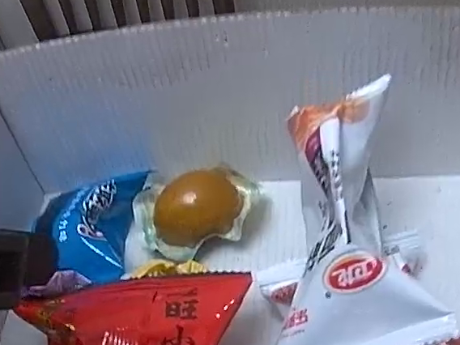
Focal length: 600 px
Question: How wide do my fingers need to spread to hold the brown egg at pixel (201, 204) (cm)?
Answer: My estimate is 4.6 cm.

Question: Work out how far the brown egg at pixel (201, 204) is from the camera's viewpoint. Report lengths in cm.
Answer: The camera is 30.0 cm from the brown egg at pixel (201, 204).

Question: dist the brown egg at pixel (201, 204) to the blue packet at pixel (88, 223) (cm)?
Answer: 5.7 cm or so.

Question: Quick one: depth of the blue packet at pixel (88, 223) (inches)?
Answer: Roughly 11.5 in.

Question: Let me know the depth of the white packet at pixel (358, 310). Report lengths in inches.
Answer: It's 7.8 in away.

